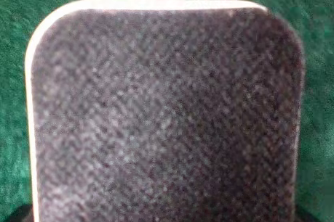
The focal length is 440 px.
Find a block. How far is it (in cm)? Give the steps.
Pixel: (167, 153)
Endpoints: (31, 148), (297, 148)
Size in the image = 297 - 31 = 266 px
Physical size ≈ 5.3 cm
Depth = focal length × physical size / size in the image = 440 × 5.3 / 266 = 8.8 cm
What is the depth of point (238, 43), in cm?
8.4
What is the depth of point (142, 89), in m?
0.085
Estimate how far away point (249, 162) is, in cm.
8.9
